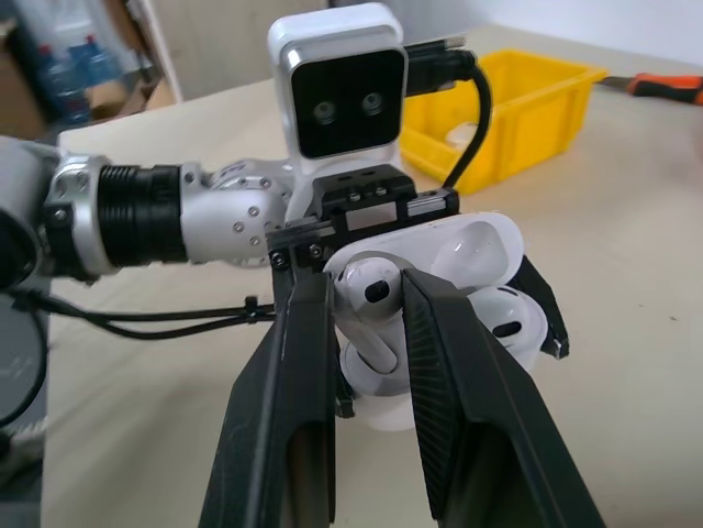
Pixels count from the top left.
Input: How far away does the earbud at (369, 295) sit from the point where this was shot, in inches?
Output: Around 3.9 in
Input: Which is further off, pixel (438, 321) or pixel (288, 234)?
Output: Pixel (288, 234)
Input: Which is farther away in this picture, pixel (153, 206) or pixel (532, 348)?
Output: Pixel (153, 206)
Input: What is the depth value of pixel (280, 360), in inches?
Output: Around 2.6 in
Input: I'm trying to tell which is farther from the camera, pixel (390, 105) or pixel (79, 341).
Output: Pixel (79, 341)
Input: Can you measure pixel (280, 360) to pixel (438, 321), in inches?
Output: Around 1.0 in
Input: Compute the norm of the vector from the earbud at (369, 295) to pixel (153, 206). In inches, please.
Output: Around 6.2 in
